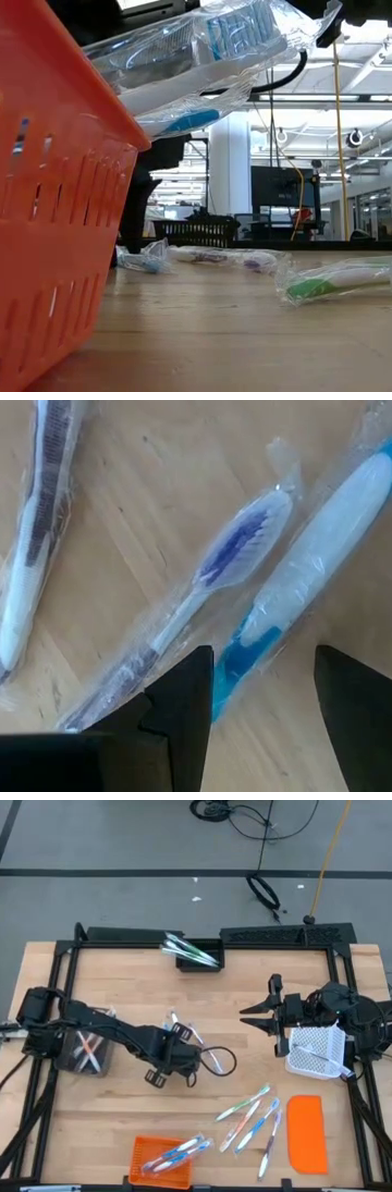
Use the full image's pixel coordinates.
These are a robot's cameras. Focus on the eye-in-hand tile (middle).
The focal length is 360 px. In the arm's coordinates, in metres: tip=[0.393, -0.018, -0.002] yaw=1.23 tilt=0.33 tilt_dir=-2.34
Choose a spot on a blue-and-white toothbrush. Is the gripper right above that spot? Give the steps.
Blue-and-white toothbrush: at (323, 573)
Going straight down, the gripper lands at: (262, 657)
Gap right in the image: about 0.017 m
Gap up in the image: about 0.027 m
Image right, in the arm's axes = (cos(yaw), sin(yaw)) = (cos(1.23), sin(1.23)) = (0.334, 0.942)
Image up, in the arm's axes = (-sin(yaw), cos(yaw)) = (-0.942, 0.334)
Move = gap right * image right + gap up * image up = 0.017 * (0.334, 0.942) + 0.027 * (-0.942, 0.334) = (-0.020, 0.025) m
Target = tip + move = (0.393, -0.018) + (-0.020, 0.025) = (0.373, 0.007) m
Length of the move = sqrt((-0.020)^2 + 0.025^2) = 0.032 m
Lined up (within 0.02 m)? 0.032 >= 0.02, so no
